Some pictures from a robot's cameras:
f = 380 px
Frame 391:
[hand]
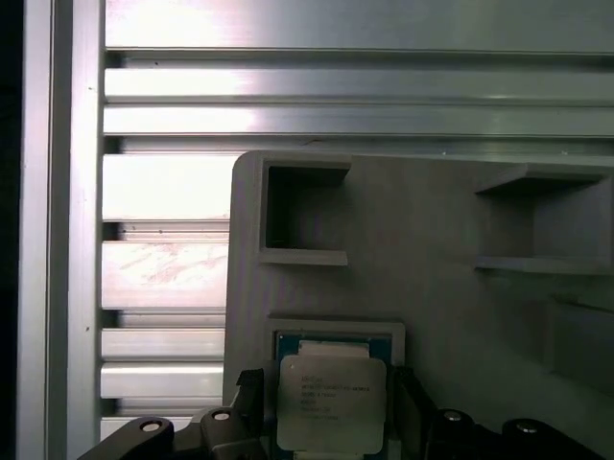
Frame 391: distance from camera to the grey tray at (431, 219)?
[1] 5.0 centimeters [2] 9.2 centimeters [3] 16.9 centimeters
[3]

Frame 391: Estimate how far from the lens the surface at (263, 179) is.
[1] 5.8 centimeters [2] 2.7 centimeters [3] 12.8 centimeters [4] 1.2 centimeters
[3]

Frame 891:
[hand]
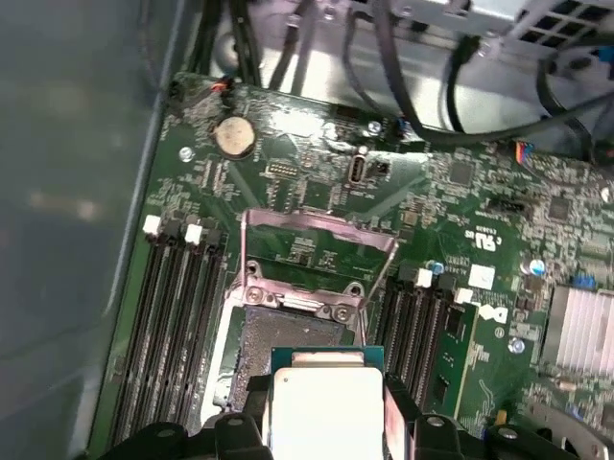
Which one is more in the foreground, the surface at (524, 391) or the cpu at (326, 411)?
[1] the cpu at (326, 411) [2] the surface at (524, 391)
[1]

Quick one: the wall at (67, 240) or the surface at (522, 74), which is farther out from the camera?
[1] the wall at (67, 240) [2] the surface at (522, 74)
[2]

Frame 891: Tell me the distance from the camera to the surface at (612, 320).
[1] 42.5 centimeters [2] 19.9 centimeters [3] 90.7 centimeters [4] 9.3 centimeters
[2]

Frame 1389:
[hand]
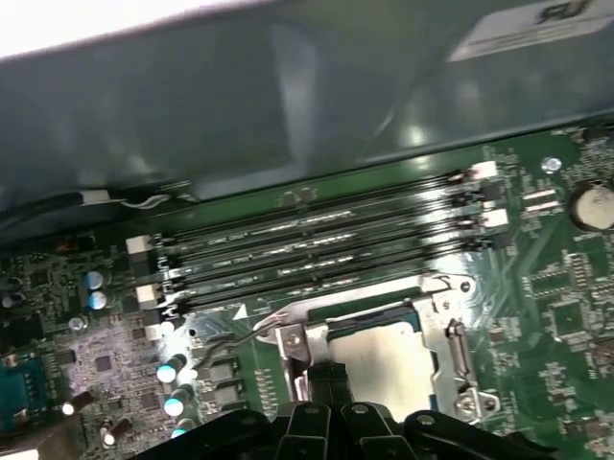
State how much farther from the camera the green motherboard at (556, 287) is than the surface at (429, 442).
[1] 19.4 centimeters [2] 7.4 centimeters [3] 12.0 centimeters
[2]

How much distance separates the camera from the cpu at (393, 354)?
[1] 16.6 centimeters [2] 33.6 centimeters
[1]

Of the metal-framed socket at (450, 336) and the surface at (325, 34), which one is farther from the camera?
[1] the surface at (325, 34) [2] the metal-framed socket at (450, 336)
[2]

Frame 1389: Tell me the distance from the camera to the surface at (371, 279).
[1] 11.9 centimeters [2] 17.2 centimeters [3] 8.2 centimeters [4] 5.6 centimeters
[2]

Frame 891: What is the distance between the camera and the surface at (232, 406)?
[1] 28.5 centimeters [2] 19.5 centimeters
[2]

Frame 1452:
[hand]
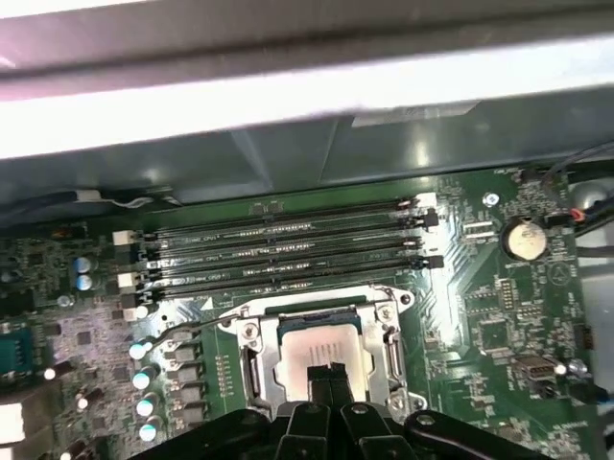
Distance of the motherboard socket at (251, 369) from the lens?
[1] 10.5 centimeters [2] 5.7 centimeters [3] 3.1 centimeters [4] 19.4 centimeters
[4]

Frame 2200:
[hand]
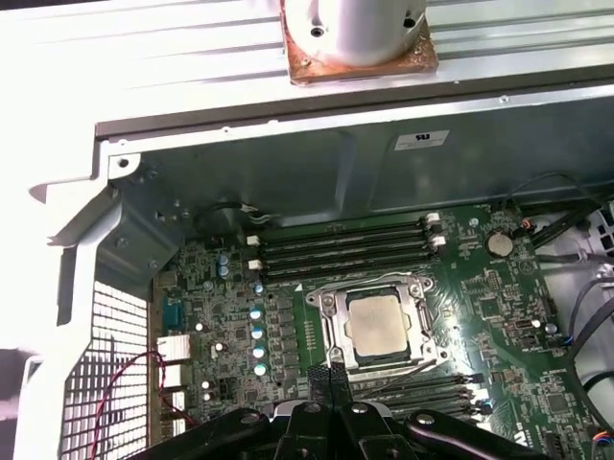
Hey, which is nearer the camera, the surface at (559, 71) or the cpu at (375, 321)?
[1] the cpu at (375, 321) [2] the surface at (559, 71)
[2]

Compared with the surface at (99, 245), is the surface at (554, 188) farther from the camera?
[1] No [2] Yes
[2]

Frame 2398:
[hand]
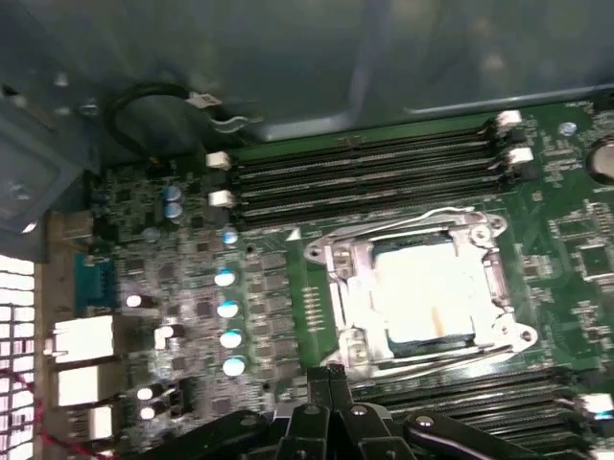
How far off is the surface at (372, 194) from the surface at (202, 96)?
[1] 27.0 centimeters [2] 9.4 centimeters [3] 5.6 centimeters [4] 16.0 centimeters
[2]

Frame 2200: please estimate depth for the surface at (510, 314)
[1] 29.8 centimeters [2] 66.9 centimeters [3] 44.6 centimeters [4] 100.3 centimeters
[1]

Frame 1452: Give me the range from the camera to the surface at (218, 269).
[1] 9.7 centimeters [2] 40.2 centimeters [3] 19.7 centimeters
[3]

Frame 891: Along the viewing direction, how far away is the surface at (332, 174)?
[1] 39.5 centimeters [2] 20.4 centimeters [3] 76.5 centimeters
[2]

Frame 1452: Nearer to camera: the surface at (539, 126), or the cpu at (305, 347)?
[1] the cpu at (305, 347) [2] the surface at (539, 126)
[2]

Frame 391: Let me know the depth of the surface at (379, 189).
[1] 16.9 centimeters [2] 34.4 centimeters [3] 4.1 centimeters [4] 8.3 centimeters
[1]

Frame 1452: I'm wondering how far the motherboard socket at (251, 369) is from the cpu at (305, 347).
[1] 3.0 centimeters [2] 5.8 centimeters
[1]

